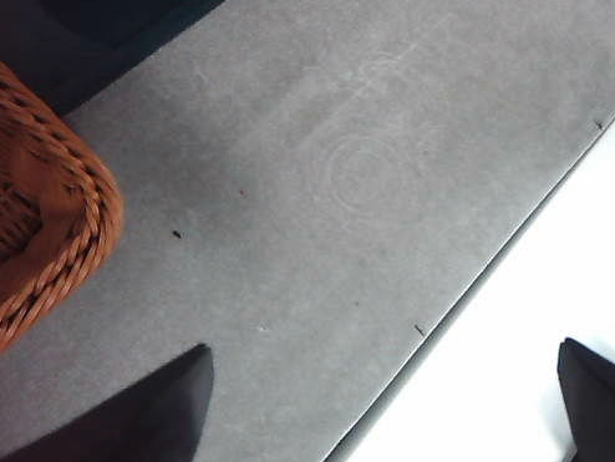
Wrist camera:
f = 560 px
**Question:** For the next grasp on the brown woven wicker basket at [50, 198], shift left or shift right?
**Answer:** Left

**Question:** How far must you still advance to be level with the brown woven wicker basket?
**Answer:** 15.0 cm

